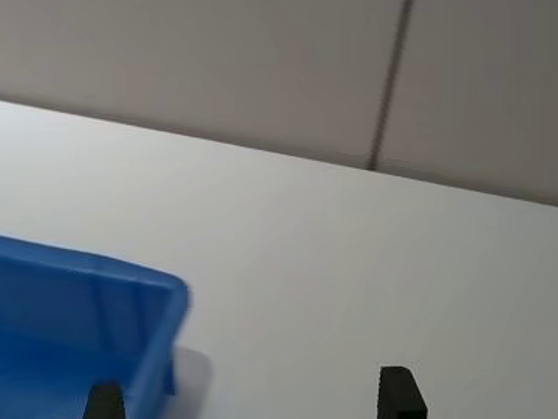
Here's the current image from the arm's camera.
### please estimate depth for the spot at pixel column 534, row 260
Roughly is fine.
about 0.44 m

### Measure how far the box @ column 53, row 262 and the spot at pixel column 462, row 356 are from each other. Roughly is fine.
about 0.25 m

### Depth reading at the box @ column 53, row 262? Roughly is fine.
about 0.31 m

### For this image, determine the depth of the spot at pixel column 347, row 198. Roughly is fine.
about 0.48 m

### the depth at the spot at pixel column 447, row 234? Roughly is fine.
about 0.46 m

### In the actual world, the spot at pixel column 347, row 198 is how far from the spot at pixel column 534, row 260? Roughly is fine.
about 0.14 m

